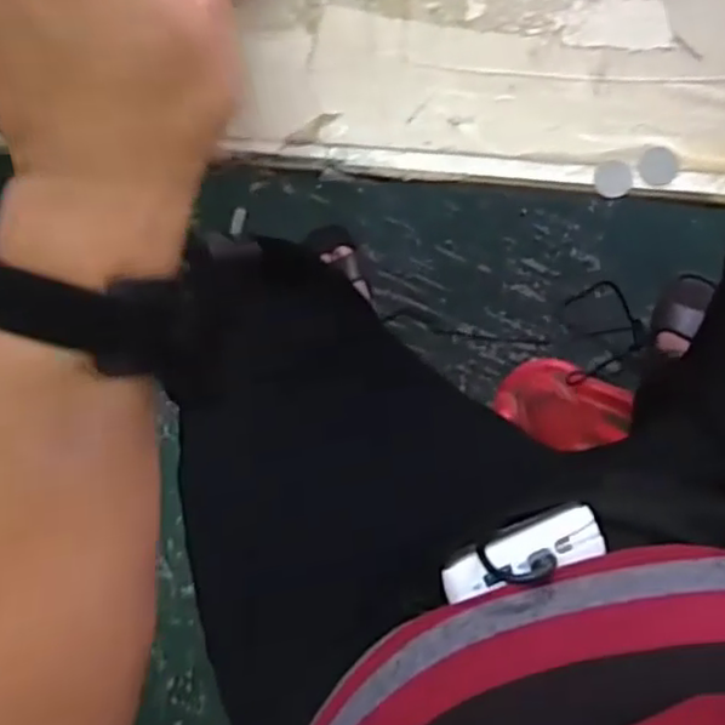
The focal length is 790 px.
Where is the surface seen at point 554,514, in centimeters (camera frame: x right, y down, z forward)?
(8.8, 6.5, 35.8)

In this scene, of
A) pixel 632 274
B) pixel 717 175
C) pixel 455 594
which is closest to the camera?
pixel 717 175

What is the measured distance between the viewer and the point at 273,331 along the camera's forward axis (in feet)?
1.959

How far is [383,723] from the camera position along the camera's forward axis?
1.033ft

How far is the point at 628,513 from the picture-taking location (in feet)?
1.290

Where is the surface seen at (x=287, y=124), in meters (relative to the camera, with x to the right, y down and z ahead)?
(-0.033, -0.111, 0.362)

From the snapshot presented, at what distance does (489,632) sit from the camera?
12.63 inches

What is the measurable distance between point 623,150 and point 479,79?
0.075 meters

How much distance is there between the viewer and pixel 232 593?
0.570m

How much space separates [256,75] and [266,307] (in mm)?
249

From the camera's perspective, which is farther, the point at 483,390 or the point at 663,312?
the point at 483,390

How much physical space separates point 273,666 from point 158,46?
0.426m

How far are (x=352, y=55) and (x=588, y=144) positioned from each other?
4.66 inches

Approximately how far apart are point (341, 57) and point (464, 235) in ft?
2.469

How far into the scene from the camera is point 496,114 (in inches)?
13.49

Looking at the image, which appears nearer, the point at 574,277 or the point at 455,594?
the point at 455,594

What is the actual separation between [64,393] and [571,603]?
0.199m

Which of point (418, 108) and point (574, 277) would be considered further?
point (574, 277)

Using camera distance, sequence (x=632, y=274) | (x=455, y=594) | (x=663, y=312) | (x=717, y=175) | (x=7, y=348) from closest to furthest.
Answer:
(x=7, y=348) < (x=717, y=175) < (x=455, y=594) < (x=663, y=312) < (x=632, y=274)

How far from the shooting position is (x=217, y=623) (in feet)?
1.845

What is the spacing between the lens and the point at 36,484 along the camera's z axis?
0.951ft

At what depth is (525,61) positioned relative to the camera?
0.338 meters

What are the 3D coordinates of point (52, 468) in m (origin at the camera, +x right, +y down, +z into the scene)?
(-0.097, 0.030, 0.292)
